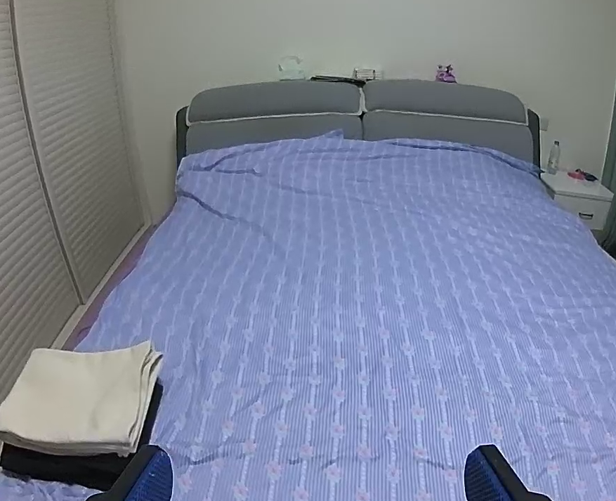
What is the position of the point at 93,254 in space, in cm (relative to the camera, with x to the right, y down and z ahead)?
(-108.6, -2.2, 199.0)

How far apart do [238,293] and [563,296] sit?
35.42 inches

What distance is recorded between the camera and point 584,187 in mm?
2115

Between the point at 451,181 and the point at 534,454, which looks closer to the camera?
the point at 534,454

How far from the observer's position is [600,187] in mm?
2142

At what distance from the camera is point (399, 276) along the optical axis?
1.138m

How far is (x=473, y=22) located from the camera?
6.456ft

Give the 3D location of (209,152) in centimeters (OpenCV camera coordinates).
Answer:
(-43.3, -44.9, 185.3)

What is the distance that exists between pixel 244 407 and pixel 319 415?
14.5 cm

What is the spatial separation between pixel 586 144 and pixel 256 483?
2583 mm

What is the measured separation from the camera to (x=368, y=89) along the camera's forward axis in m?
2.076

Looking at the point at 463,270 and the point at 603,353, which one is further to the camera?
the point at 463,270

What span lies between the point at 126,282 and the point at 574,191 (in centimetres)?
225.6

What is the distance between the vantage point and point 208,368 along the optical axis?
0.862 m

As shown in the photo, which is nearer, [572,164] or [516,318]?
[516,318]

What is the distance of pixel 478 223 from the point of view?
1420 mm

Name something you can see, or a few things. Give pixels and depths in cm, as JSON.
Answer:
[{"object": "folded black garment", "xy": [69, 465], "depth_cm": 60.8}, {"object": "folded cream garment", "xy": [76, 398], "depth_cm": 69.8}, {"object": "bed", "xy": [394, 315], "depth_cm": 99.3}, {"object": "white nightstand", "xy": [580, 194], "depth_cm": 205.7}]

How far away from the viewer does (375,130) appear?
2.009 metres
